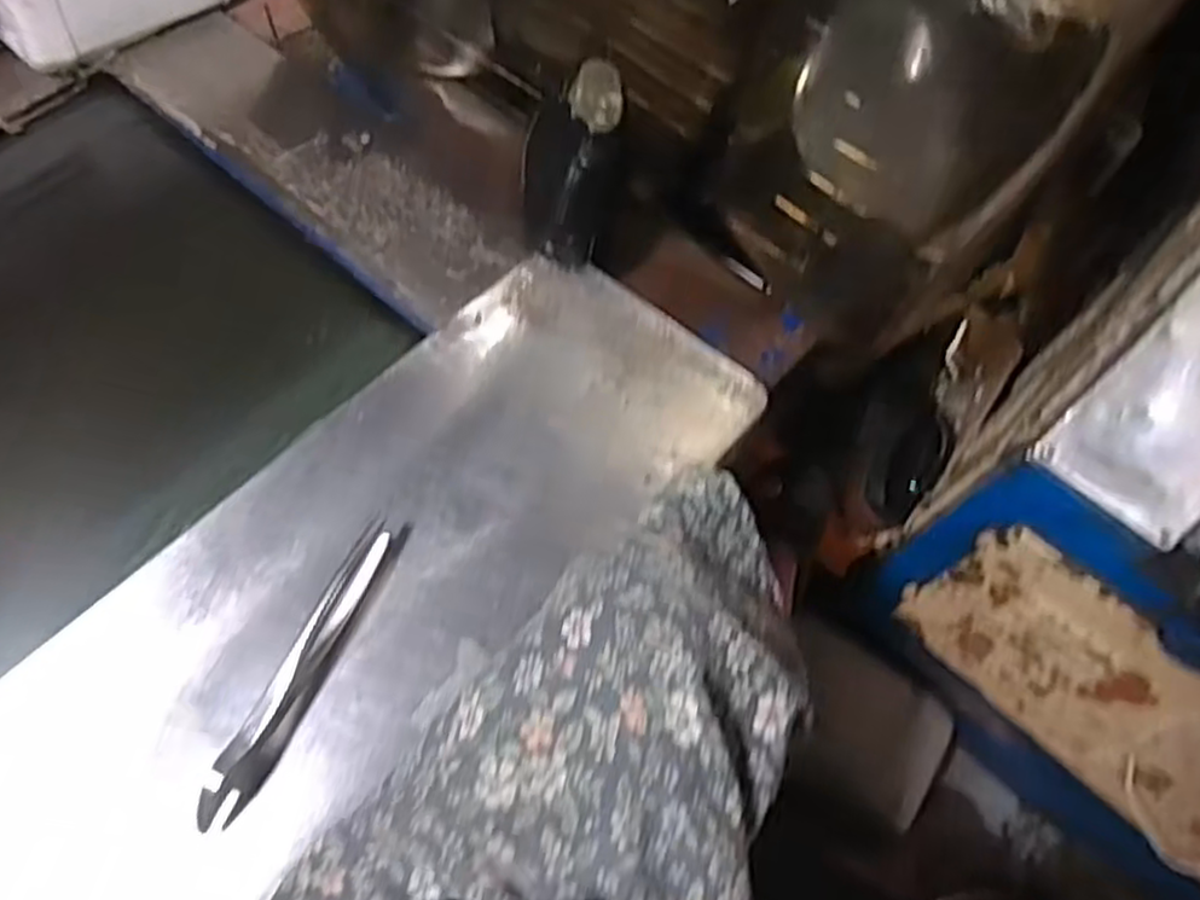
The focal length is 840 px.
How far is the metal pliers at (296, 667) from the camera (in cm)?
50.9
